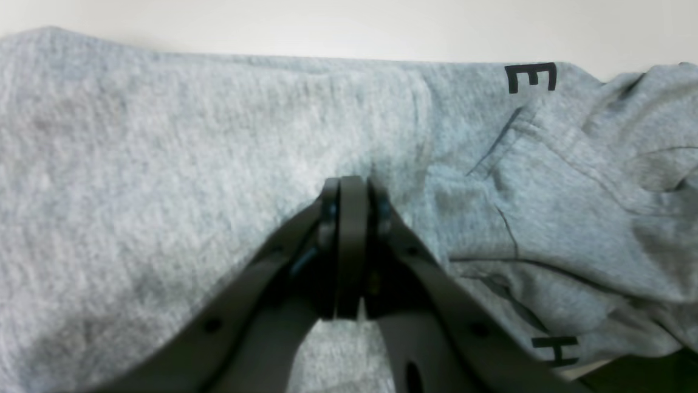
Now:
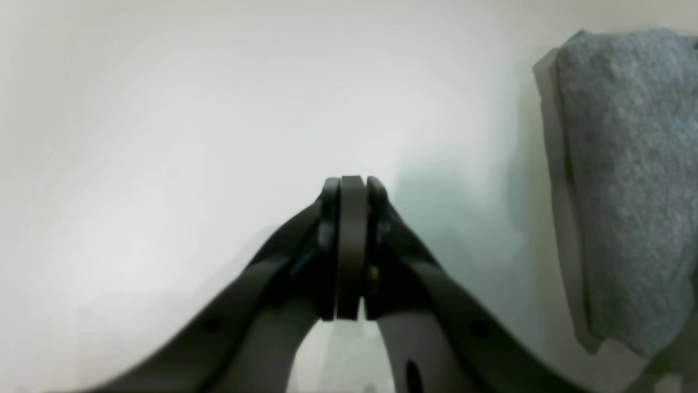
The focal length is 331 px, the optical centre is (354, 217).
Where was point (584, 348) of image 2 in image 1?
hidden
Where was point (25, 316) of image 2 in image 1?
out of view
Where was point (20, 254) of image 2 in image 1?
out of view
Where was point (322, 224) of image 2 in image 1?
on the gripper
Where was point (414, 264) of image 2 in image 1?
on the gripper
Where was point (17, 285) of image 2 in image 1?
out of view
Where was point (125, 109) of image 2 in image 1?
out of view
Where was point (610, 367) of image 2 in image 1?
hidden
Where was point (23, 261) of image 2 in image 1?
out of view
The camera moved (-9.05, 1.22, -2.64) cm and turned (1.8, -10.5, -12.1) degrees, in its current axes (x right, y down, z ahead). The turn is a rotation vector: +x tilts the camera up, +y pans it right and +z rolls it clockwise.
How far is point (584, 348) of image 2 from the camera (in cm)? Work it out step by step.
Same point in image 1: hidden, so can't triangulate
Depth by eye: about 20.5 cm
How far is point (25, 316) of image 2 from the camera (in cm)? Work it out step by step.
Same point in image 1: out of view, so can't triangulate
Depth by eye: about 16.2 cm
